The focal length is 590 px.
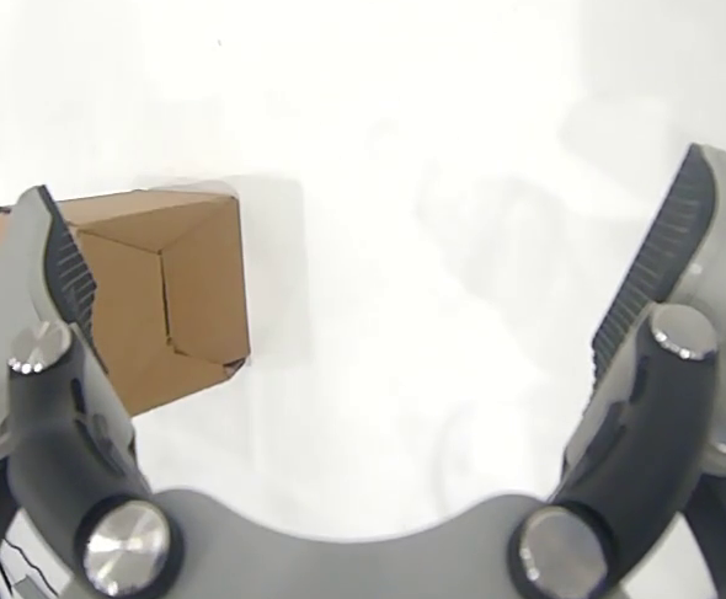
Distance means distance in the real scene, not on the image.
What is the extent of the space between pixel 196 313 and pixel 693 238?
8.82 inches

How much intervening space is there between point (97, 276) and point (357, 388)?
0.115 m

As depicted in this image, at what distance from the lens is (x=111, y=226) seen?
0.740 feet

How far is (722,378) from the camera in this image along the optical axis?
8.2 centimetres

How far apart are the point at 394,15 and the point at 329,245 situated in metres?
0.098

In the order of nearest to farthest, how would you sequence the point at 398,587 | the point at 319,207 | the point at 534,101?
the point at 398,587, the point at 534,101, the point at 319,207

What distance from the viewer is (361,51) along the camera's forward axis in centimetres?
21.7

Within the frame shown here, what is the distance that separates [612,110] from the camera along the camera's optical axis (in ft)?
0.565

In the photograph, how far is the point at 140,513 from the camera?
0.067 m

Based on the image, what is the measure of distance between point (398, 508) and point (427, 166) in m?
0.142

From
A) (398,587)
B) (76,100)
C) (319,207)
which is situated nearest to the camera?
(398,587)

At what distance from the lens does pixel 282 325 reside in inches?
11.07

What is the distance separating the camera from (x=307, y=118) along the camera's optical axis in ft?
0.792

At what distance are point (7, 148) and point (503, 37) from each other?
15.63 inches

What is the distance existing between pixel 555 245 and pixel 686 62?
67 millimetres

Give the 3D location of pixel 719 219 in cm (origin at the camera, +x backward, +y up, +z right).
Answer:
(-8.2, 1.1, 5.0)

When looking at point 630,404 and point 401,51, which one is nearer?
point 630,404

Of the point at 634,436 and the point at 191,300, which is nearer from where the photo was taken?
the point at 634,436

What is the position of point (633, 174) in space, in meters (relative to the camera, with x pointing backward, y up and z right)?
(-0.175, 0.037, 0.083)

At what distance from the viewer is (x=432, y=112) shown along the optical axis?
0.677 ft

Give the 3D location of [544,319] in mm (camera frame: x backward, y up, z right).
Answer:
(-205, -5, 62)

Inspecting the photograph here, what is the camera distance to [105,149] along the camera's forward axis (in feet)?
1.113
